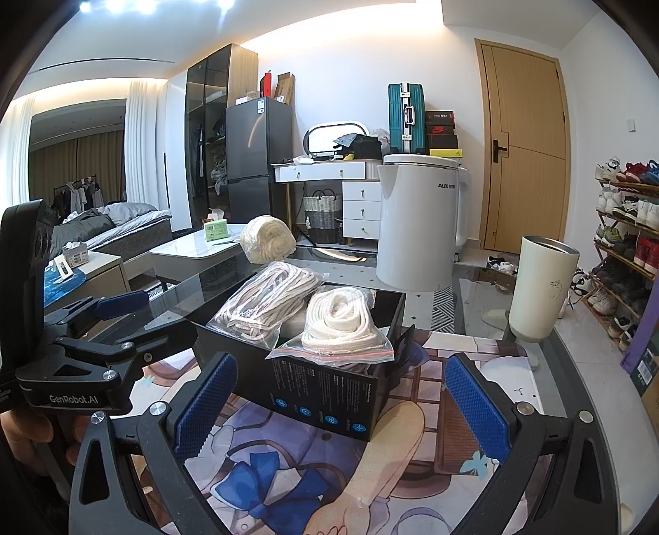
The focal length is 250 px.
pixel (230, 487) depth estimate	0.12 metres
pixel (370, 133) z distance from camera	2.04 metres
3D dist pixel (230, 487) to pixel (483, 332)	0.33 metres
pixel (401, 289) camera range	0.43 metres
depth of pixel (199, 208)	2.62 metres
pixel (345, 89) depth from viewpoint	1.95 metres
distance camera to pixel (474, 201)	2.03 metres
